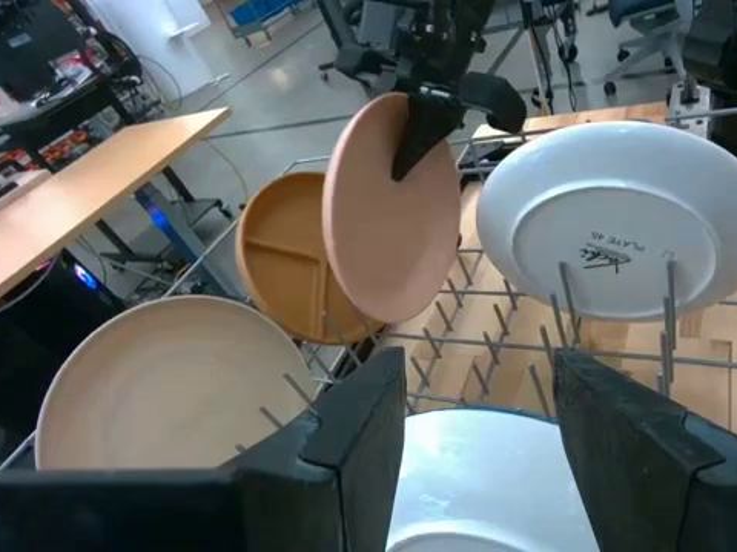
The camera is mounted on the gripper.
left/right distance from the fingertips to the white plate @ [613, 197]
My estimate is 10.1cm right.
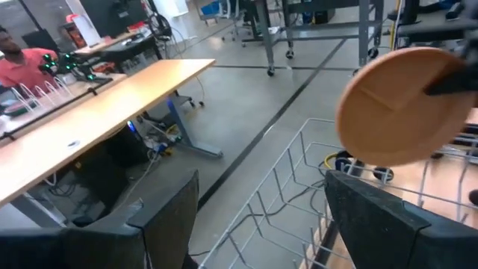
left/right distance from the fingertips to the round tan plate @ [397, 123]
My estimate is 23.5cm right.
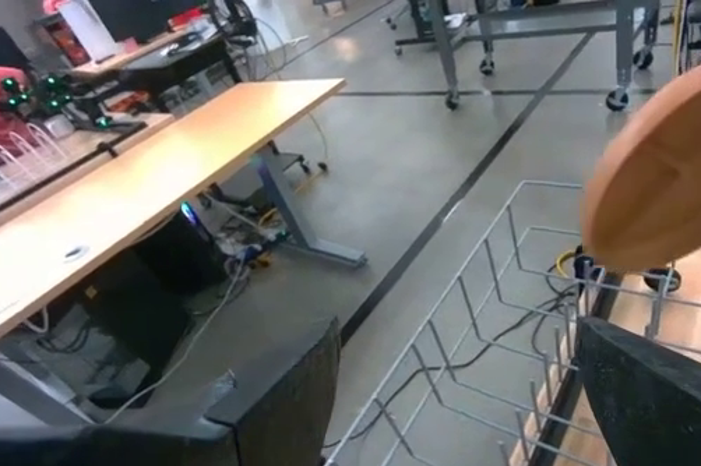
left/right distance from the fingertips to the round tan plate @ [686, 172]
My estimate is 19.6cm right.
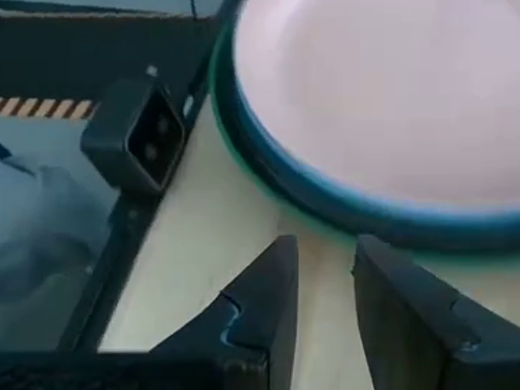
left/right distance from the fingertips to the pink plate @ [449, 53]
My estimate is 7.0cm right.
